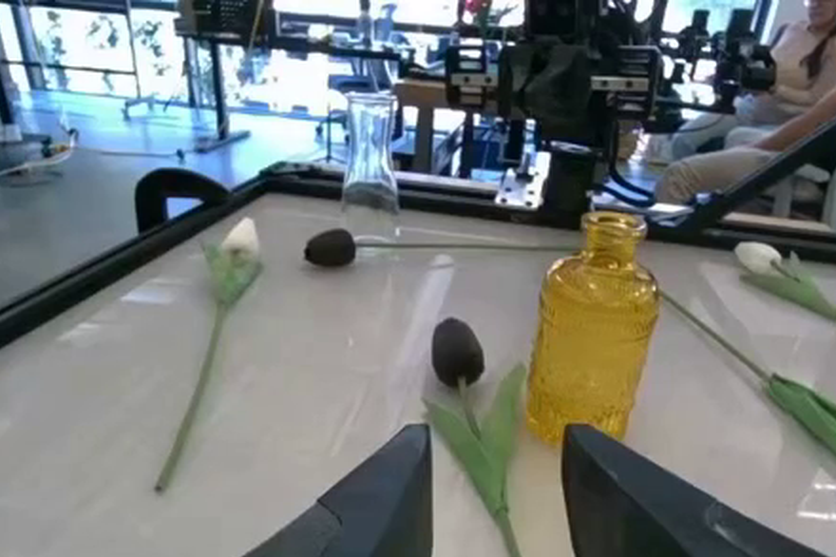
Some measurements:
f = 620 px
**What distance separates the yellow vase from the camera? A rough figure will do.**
~324 millimeters

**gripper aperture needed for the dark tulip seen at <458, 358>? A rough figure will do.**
~33 millimeters

